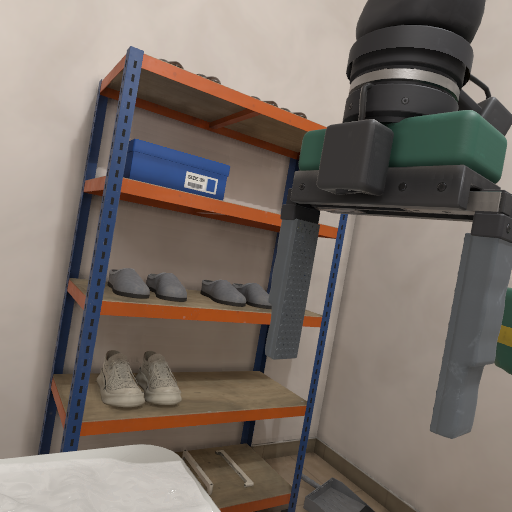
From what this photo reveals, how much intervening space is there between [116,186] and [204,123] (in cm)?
66.1

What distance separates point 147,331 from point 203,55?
3.702ft

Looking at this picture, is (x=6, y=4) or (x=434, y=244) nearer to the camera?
(x=6, y=4)

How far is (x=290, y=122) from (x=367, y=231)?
2.913 ft

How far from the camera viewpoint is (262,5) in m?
1.796

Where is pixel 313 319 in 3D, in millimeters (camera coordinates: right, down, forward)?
(219, 242, 1599)

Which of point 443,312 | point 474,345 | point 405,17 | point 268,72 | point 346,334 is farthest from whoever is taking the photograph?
point 346,334

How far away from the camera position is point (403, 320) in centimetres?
188.5

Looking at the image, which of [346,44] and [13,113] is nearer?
[13,113]

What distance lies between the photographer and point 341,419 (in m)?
2.111

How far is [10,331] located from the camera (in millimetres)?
1428

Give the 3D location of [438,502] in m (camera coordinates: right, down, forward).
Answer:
(0.712, 0.962, 1.639)

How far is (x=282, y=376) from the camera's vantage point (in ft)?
6.808

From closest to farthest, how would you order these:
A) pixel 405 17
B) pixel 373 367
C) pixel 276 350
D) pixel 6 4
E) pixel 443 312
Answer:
1. pixel 405 17
2. pixel 276 350
3. pixel 6 4
4. pixel 443 312
5. pixel 373 367

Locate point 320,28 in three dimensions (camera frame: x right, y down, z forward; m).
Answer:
(0.302, -1.066, 1.968)

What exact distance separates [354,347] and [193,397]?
36.79 inches

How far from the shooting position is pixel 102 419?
1.220 m

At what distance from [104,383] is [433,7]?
4.682ft

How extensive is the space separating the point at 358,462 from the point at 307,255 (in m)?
2.004

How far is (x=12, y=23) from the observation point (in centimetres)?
133.7

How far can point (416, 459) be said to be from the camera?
5.712 ft

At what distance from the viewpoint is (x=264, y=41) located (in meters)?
1.820

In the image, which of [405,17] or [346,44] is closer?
[405,17]
